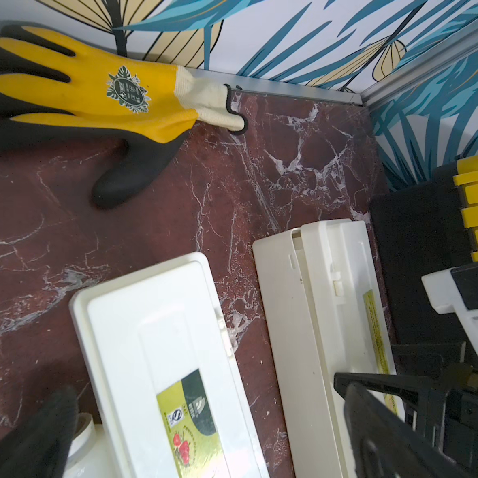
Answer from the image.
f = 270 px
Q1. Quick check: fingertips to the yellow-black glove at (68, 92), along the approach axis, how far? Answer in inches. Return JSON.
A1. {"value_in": 7.2}

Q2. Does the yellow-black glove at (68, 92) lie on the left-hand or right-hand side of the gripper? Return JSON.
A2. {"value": "left"}

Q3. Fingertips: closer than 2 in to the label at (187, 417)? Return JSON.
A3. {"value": false}

